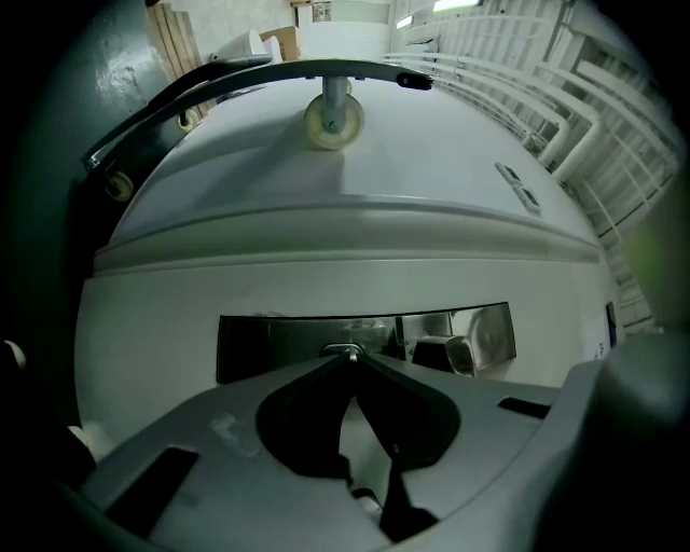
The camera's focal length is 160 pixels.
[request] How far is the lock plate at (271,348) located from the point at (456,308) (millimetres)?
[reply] ~183 millimetres
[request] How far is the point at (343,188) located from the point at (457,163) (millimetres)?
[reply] ~323 millimetres
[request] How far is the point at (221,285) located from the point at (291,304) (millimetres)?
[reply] ~92 millimetres
